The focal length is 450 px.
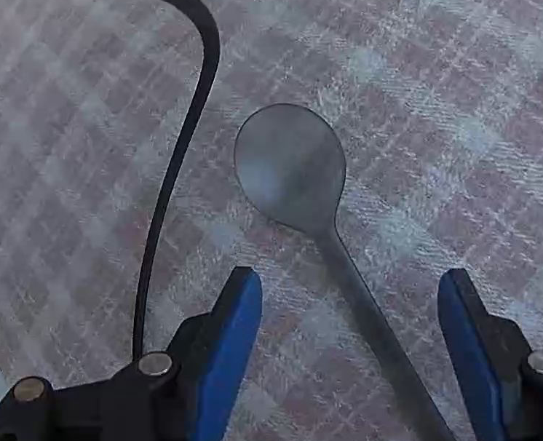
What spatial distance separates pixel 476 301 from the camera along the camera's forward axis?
3.64 inches

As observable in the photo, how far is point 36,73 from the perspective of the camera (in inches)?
8.72

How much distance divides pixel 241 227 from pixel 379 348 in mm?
63

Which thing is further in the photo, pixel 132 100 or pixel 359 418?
pixel 132 100

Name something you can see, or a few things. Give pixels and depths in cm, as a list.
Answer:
- grey spoon [341,259]: 14.5 cm

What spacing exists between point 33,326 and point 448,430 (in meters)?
0.188

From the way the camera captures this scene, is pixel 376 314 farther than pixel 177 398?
Yes

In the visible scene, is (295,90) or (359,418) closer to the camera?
(359,418)

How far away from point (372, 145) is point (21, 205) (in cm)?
18.0

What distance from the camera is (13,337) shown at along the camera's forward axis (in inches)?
8.02

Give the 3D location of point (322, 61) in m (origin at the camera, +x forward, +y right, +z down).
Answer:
(0.156, 0.018, -0.058)

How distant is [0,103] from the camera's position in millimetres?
233

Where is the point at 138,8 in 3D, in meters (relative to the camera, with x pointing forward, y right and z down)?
(0.197, -0.069, -0.101)

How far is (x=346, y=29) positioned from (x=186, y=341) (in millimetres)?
123

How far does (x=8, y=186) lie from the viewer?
21.7 cm

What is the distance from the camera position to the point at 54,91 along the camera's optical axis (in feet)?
0.695

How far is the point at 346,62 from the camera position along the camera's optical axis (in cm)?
15.2

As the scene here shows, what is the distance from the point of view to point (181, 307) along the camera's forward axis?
0.165 metres
